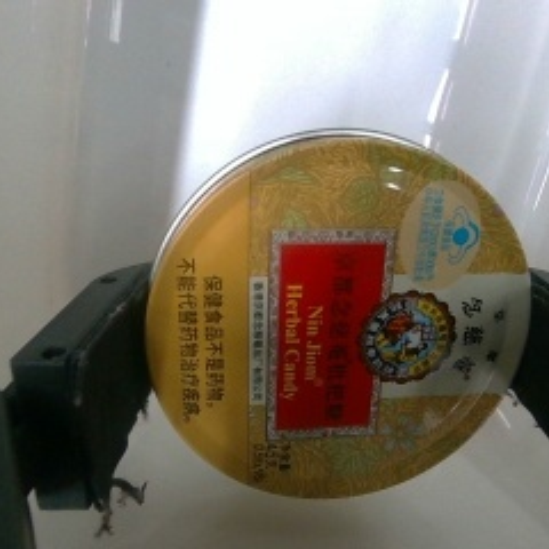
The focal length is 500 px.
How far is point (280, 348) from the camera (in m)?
0.084
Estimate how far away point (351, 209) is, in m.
0.077
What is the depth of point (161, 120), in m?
0.154
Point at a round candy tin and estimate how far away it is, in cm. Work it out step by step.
Pixel: (339, 319)
Edge pixels: (152, 284), (522, 346)
Apparent size = sqrt((522 - 152)**2 + (346 - 284)**2) = 375 px
Real size ~ 6.6 cm
Distance from the camera = focal length * real size / apparent size = 500 * 6.6 / 375 = 8.8 cm
